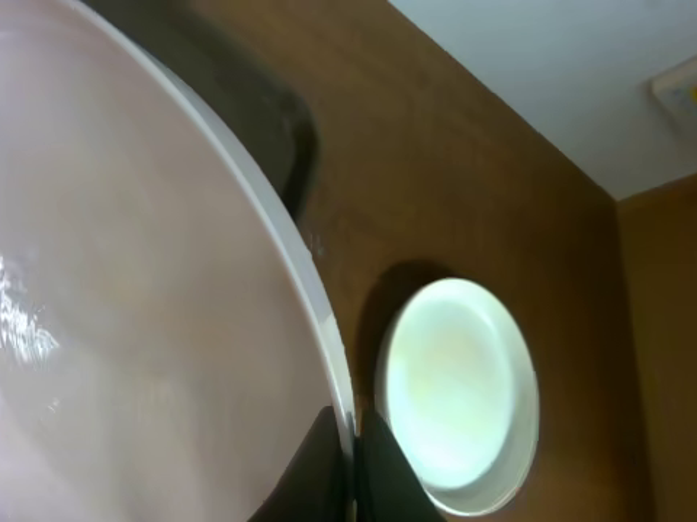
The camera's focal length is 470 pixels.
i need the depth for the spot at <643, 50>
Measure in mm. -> I'd say 526 mm.
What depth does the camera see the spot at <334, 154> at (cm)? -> Somewhere near 39.2 cm.
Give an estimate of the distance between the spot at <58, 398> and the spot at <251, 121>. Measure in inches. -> I get 9.9 in.
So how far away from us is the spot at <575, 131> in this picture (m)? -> The camera is 0.656 m from the spot at <575, 131>.
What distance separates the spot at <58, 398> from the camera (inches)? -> It's about 5.5 in away.
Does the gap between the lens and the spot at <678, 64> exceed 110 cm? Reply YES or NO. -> NO
